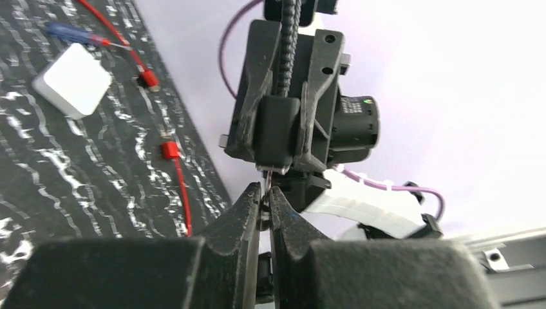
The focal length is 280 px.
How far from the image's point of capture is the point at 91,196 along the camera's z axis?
14.99 inches

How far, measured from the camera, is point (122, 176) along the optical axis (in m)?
0.443

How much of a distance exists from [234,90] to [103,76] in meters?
0.336

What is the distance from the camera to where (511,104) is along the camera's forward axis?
64.6 centimetres

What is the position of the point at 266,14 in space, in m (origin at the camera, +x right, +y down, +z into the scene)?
(-0.001, -0.117, 0.227)

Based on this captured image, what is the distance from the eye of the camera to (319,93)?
151 mm

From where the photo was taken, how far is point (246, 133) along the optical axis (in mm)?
120

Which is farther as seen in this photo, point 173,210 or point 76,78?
point 173,210

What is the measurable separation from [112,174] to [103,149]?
0.137 ft

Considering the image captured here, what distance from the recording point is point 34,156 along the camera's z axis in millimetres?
326

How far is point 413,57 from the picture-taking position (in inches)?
25.16

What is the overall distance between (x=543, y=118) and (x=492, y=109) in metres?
0.114

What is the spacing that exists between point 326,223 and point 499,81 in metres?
0.560

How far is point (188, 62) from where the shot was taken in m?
0.714

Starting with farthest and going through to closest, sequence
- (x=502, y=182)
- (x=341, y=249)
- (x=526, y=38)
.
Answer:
1. (x=502, y=182)
2. (x=526, y=38)
3. (x=341, y=249)

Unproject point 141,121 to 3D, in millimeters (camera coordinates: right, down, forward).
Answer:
(-243, -69, 535)

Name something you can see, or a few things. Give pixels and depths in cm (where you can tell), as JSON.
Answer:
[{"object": "lock", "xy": [278, 132], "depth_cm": 12.1}, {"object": "white block", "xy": [73, 80], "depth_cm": 38.3}, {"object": "thin metal key", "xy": [268, 177]}, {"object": "blue connector", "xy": [65, 30], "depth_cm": 40.7}]

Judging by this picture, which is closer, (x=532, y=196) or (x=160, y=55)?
(x=160, y=55)
